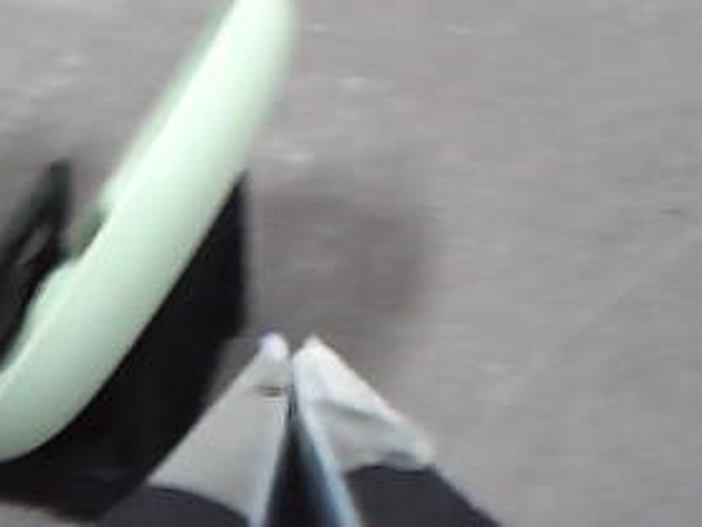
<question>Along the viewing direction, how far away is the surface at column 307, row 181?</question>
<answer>The range from the camera to the surface at column 307, row 181 is 0.575m.</answer>
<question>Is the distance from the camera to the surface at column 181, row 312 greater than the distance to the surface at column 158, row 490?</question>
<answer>Yes</answer>
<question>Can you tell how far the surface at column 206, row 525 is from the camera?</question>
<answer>Relative to the camera, the surface at column 206, row 525 sits at a depth of 0.091m.</answer>
